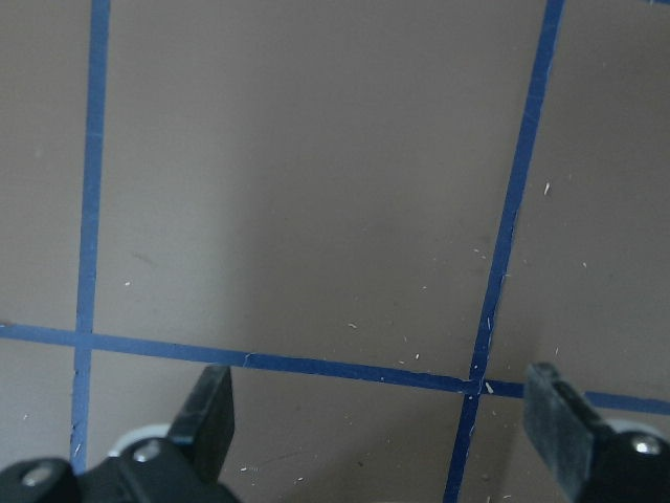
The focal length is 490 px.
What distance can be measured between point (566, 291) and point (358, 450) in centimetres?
15.9

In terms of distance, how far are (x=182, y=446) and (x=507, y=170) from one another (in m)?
0.23

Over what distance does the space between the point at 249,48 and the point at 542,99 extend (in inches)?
6.42

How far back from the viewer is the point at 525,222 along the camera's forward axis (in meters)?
0.28

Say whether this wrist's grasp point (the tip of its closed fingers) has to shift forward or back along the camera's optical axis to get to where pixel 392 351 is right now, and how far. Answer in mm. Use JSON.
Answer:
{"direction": "forward", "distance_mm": 135}

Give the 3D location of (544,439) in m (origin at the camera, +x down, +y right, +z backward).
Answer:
(0.050, 0.053, -0.129)

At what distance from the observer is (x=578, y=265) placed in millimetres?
289

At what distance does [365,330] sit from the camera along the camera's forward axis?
29.2 centimetres

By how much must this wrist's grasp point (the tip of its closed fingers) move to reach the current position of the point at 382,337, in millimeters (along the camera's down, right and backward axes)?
(14, 12, -134)

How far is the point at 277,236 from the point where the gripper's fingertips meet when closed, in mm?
139

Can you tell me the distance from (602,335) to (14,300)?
1.145 ft

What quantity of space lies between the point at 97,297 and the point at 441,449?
22.7 cm

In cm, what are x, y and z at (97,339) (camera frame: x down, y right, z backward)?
(5.2, -14.4, -28.7)

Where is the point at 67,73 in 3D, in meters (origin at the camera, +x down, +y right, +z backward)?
(-0.095, -0.148, -0.262)

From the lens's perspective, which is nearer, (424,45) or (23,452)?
(424,45)

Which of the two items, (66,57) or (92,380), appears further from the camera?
(92,380)

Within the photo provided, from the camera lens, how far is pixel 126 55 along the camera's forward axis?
261 mm

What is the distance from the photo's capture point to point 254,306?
0.29 metres

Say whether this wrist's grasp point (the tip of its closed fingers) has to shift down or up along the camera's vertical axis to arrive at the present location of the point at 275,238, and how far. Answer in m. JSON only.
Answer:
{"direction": "up", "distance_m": 0.045}

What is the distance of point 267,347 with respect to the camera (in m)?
0.29

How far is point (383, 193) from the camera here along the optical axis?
0.913 feet

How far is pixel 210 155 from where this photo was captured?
272 mm

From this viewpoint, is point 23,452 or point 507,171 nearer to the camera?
point 507,171

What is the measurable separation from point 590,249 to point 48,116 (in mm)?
315

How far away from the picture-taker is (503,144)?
0.903 ft
